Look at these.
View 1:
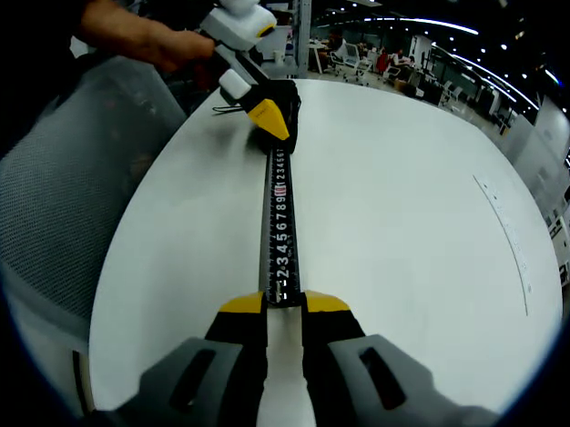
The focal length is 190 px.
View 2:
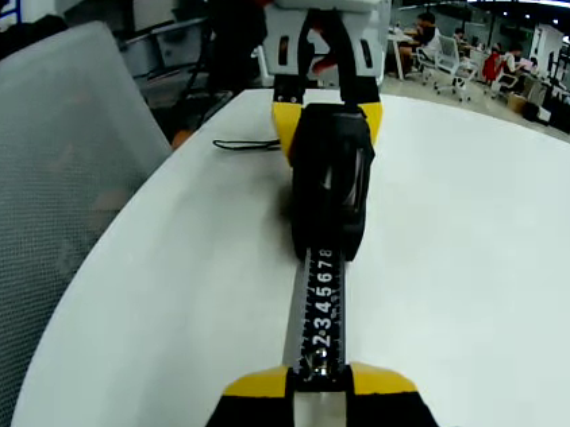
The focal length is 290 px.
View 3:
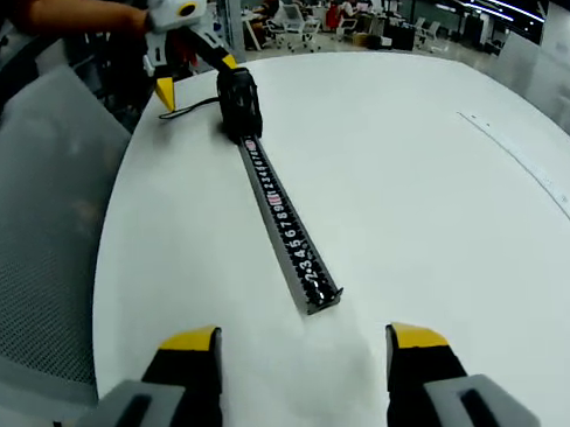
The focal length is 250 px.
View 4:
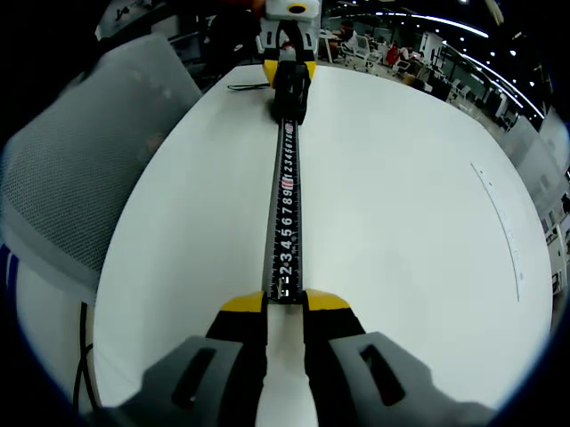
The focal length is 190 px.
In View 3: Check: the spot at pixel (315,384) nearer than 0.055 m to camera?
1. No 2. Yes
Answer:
1. No
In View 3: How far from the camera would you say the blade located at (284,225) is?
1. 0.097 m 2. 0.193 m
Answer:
2. 0.193 m
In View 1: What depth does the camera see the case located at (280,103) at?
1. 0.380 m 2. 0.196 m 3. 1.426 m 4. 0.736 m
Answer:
2. 0.196 m
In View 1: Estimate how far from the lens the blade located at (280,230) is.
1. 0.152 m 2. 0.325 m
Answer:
1. 0.152 m
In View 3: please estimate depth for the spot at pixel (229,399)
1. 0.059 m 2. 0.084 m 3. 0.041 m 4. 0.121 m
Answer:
4. 0.121 m
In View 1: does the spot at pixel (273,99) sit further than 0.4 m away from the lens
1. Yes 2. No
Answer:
2. No
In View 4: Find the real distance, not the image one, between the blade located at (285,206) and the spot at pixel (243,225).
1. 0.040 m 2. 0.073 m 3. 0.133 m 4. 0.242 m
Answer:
1. 0.040 m
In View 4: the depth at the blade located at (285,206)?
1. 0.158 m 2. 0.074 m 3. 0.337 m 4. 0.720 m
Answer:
1. 0.158 m
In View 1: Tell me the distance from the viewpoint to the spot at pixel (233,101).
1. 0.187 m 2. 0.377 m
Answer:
1. 0.187 m
